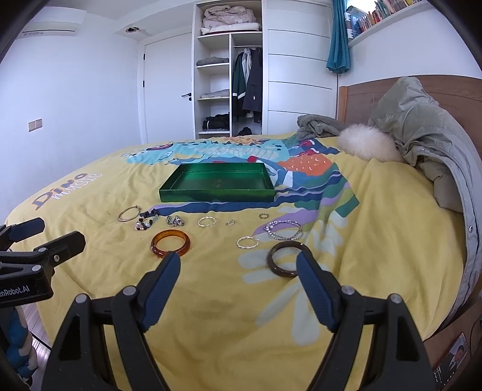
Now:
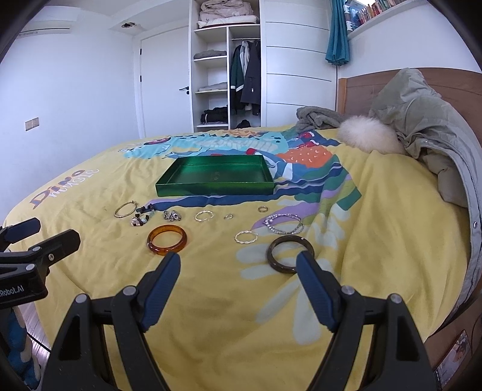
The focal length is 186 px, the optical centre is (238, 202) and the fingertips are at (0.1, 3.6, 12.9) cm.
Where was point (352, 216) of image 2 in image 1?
[350, 223]
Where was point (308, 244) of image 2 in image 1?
[307, 250]
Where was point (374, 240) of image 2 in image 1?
[371, 246]
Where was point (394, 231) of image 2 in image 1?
[390, 237]
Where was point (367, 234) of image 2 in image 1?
[364, 240]
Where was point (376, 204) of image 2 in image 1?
[373, 211]
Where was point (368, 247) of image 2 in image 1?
[365, 252]
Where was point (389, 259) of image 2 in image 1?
[386, 264]
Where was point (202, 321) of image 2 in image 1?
[205, 323]
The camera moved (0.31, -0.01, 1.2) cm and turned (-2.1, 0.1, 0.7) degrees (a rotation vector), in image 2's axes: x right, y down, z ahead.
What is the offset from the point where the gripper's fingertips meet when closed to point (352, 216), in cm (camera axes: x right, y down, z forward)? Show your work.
Match in image 1: (350, 223)
Lens distortion: too large to triangulate
Estimated depth ≈ 29.3 cm
Right of the camera ≈ 20.9 cm
Down from the camera ≈ 2.5 cm
Offset = (right, down, depth) − fingertips = (20.9, 2.5, 29.3) − (0.1, 3.6, 12.9) = (20.8, -1.1, 16.4) cm
Would the fingertips close on that exact spot? no
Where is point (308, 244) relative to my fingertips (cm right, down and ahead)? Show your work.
Match in image 1: (307, 250)
Lens distortion: small
Corrected for the turn = (307, 250) rotated by (2.1, -0.1, -0.7) degrees = (307, 242)
Disparity in y = 242 − 244 = -2 px, too small to triangulate
Estimated depth ≈ 28.3 cm
Right of the camera ≈ 11.5 cm
Down from the camera ≈ 6.9 cm
Offset = (right, down, depth) − fingertips = (11.5, 6.9, 28.3) − (0.1, 3.6, 12.9) = (11.4, 3.3, 15.4) cm
Would the fingertips close on that exact spot? no
